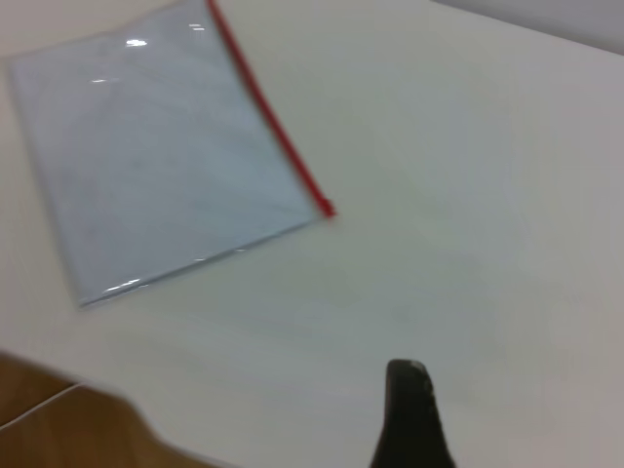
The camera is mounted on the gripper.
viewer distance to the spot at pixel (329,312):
20 inches
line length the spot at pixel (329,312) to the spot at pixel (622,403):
10 inches
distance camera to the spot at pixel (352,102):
26 inches
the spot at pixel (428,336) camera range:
20 inches
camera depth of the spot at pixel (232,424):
18 inches
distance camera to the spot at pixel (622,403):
20 inches
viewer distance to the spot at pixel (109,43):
26 inches
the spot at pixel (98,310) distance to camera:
19 inches
